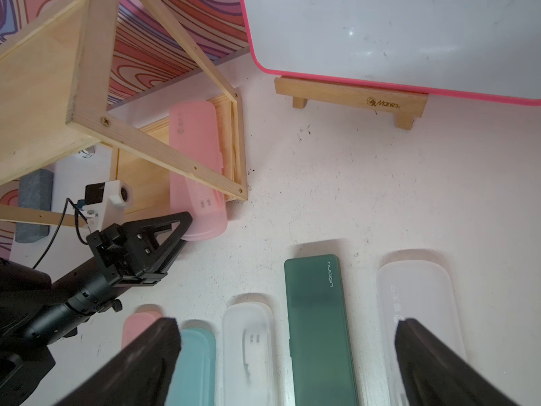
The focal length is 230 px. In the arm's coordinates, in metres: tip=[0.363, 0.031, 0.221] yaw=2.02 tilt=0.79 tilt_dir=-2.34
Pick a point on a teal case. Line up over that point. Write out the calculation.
Teal case: pixel (320, 347)
Spot straight below the gripper: (344, 291)
Gap right in the picture ≈ -0.030 m
Gap up in the picture ≈ -0.057 m
Picture right, in the arm's axes = (cos(yaw), sin(yaw)) = (cos(2.02), sin(2.02)) = (-0.434, 0.901)
Picture up, in the arm's axes = (-sin(yaw), cos(yaw)) = (-0.901, -0.434)
Move = gap right × picture right + gap up × picture up = -0.030 × (-0.434, 0.901) + (-0.057) × (-0.901, -0.434) = (0.064, -0.002) m
Goal = tip + move = (0.363, 0.031) + (0.064, -0.002) = (0.427, 0.029) m
Distance to move = √(0.064² + (-0.002)²) = 0.064 m
Lined up before moving (within 0.02 m)? 0.064 ≥ 0.02, so no
